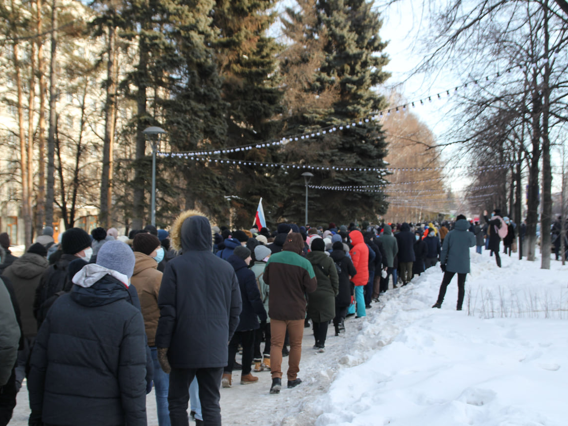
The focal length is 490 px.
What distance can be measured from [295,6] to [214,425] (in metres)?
34.4

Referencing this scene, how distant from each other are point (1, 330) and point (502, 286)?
11.8 meters

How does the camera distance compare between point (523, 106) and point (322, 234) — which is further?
point (322, 234)

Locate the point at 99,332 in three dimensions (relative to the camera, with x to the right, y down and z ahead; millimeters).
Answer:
(-1067, 690, 2860)

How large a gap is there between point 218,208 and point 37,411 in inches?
815

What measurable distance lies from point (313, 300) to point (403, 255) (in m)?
8.56

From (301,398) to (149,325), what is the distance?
2.23m

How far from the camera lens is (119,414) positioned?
9.68 ft

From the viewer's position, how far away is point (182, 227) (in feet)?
13.9

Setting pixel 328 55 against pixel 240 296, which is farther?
pixel 328 55

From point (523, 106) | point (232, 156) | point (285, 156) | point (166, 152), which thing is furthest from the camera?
point (285, 156)

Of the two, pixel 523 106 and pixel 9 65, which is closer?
pixel 523 106

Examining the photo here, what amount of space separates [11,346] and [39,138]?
79.5 feet

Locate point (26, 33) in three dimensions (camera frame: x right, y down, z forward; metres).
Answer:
(-10.76, -7.49, 20.60)

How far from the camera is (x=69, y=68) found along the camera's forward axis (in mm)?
24057

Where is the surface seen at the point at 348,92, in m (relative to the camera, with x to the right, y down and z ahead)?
(4.44, -8.22, 33.90)

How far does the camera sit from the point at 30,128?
24780mm

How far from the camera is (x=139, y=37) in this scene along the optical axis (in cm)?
2158

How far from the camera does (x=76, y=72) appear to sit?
24.4 m

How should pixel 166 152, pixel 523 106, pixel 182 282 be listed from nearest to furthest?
pixel 182 282
pixel 523 106
pixel 166 152

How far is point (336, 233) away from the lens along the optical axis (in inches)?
465

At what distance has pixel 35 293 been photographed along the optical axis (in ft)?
17.9

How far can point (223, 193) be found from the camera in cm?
2370
